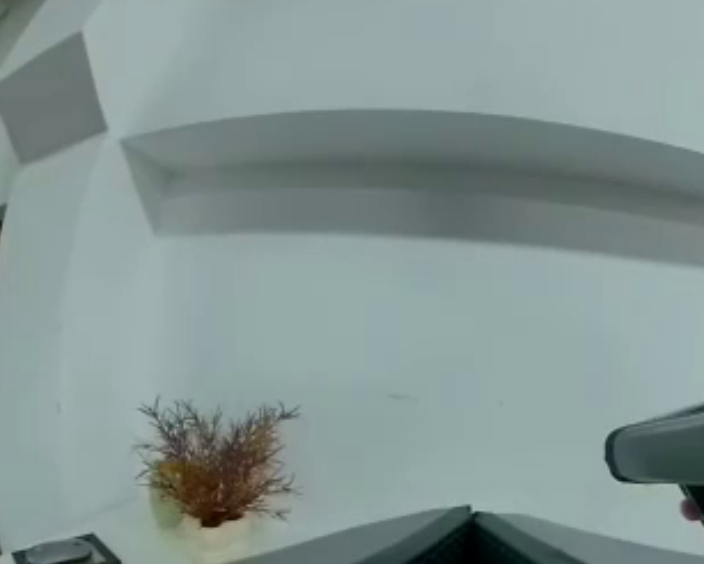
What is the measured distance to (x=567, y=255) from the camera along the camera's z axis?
536 mm

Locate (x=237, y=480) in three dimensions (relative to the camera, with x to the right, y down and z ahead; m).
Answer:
(-0.184, 0.279, 0.477)

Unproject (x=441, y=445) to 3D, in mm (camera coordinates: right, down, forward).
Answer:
(139, 278, 530)

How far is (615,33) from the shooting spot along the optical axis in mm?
416

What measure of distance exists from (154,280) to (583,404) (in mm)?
889

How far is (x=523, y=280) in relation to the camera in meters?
0.549

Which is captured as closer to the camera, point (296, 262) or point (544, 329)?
point (544, 329)

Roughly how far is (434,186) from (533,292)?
26.6 centimetres

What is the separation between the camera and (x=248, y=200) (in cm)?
73.0

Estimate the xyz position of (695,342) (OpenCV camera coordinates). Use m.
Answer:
(0.630, 0.096, 0.427)

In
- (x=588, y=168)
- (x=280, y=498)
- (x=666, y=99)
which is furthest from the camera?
(x=280, y=498)

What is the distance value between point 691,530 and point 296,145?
108.1 cm

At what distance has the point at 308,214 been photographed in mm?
685

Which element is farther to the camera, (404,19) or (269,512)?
(269,512)

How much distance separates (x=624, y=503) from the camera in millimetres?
407

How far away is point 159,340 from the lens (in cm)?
72.8

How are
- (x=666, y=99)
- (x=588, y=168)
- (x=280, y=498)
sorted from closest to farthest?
(x=666, y=99) < (x=588, y=168) < (x=280, y=498)

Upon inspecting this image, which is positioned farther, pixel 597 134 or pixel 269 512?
pixel 269 512

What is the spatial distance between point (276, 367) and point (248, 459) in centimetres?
18.0

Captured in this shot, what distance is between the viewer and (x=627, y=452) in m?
0.102

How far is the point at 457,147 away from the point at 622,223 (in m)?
0.344

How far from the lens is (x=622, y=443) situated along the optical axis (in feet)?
0.344

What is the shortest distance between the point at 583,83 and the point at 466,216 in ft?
0.974
